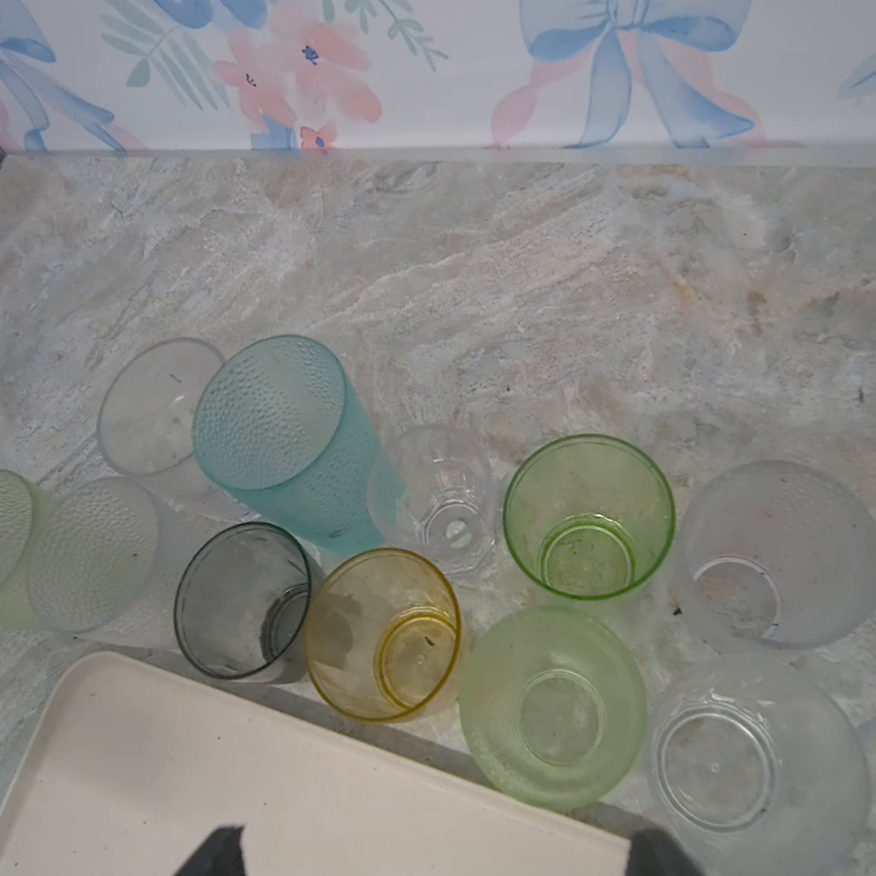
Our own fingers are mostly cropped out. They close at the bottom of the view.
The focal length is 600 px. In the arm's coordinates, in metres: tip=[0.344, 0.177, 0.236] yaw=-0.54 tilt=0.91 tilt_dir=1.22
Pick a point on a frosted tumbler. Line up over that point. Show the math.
Frosted tumbler: pixel (284, 437)
Going straight down, the gripper lands at: (536, 825)
Gap right in the picture ≈ -0.095 m
Gap up in the picture ≈ 0.154 m
Picture right, in the arm's axes = (cos(yaw), sin(yaw)) = (cos(-0.54), sin(-0.54)) = (0.858, -0.514)
Picture up, in the arm's axes = (-sin(yaw), cos(yaw)) = (0.514, 0.858)
Move = gap right × picture right + gap up × picture up = -0.095 × (0.858, -0.514) + 0.154 × (0.514, 0.858) = (-0.002, 0.181) m
Goal = tip + move = (0.344, 0.177) + (-0.002, 0.181) = (0.342, 0.358) m
Length of the move = √((-0.002)² + 0.181²) = 0.181 m
Already lined up (within 0.02 m)? 0.181 ≥ 0.02, so no
